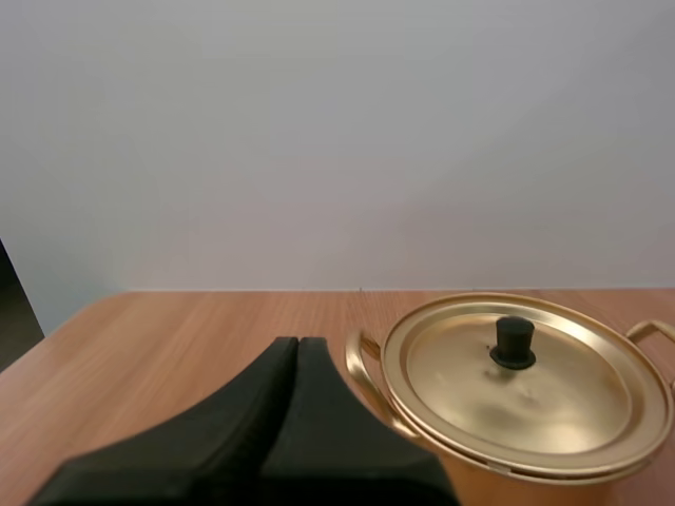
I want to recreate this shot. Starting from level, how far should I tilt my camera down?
23°
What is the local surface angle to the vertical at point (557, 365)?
80°
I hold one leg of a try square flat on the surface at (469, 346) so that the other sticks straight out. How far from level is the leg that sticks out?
78°
